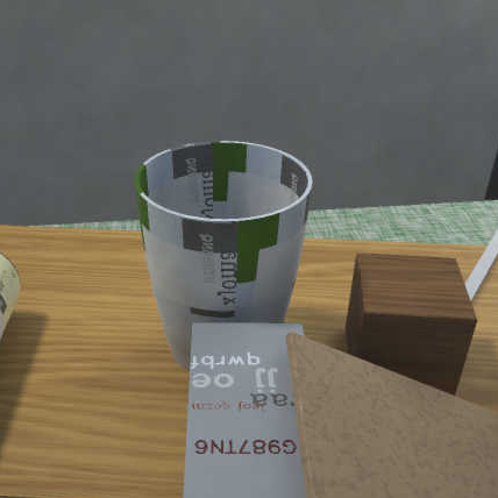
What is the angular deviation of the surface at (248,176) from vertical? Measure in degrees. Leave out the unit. 3
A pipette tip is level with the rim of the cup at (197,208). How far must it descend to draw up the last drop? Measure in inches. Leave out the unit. 3.9
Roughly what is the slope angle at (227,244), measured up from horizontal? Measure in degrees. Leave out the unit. 89
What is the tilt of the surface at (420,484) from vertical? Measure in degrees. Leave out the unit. 64
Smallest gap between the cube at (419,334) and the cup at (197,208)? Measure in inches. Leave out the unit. 1.3
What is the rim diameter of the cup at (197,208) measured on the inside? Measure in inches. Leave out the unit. 3.3
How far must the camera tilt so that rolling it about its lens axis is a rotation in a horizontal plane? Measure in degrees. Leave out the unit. 57
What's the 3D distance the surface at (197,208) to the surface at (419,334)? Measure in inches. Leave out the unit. 5.5
